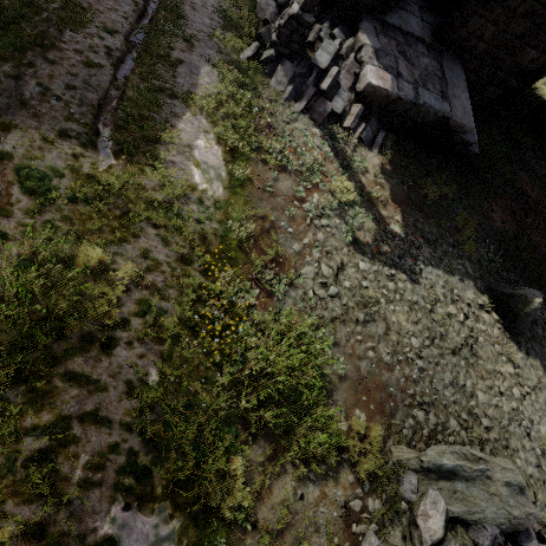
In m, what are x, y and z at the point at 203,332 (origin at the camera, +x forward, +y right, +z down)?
(5.37, -1.01, 0.85)

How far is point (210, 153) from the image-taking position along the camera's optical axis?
6.70 metres

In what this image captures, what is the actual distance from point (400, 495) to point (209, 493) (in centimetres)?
314

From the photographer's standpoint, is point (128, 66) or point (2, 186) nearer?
point (2, 186)

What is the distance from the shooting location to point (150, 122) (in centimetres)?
626

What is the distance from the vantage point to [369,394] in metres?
6.54

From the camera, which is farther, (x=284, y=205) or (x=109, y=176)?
(x=284, y=205)

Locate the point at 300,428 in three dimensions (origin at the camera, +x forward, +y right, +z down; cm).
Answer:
(554, 37, 223)

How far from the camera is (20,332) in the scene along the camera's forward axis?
420cm

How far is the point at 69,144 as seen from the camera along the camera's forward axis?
5430mm

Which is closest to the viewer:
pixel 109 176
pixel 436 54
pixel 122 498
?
pixel 122 498

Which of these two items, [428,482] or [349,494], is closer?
[349,494]

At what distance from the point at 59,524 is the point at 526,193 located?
47.4 feet

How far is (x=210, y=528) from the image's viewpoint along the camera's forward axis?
15.1ft

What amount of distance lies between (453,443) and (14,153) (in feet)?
27.8

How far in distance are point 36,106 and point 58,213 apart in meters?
1.82

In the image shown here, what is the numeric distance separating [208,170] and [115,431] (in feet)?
14.2

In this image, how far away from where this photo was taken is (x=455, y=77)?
10324 mm

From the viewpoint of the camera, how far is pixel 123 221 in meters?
5.42

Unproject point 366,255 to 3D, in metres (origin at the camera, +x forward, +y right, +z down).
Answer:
(7.79, 1.86, -0.36)

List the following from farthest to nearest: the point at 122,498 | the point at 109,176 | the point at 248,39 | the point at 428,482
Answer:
the point at 248,39
the point at 428,482
the point at 109,176
the point at 122,498

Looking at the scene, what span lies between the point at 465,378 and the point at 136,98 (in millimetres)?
8166

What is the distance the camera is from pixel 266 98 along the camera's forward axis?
8138 mm
